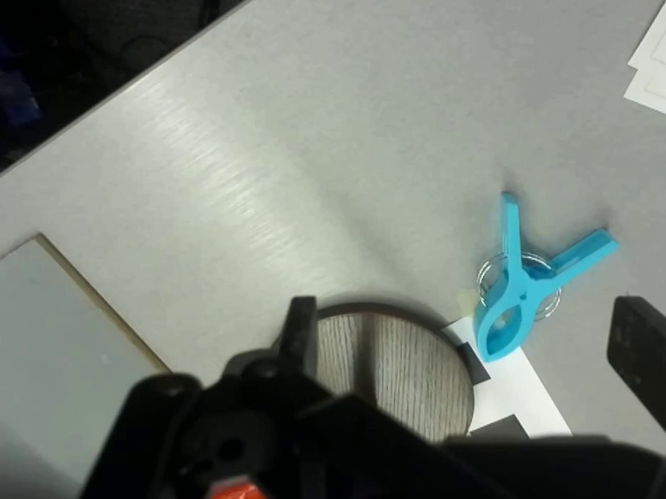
The distance from the camera to the peg at <522, 295> is 0.365 meters.
The vector from the grey board at <3, 377> to the spot at pixel <490, 365> has a length of 0.391 meters.
The camera is separated from the grey board at <3, 377> by 0.456 meters.
The spot at pixel <351, 289> and the peg at <522, 295> sit about 0.119 meters from each other.
The distance from the spot at pixel <646, 234> to the spot at pixel <143, 238> is 0.346 meters.
The distance from the camera to the spot at pixel <273, 170> is 0.362 meters.
The distance separating the spot at pixel <339, 291> and the spot at pixel <273, 170> is roughly 0.099 meters.
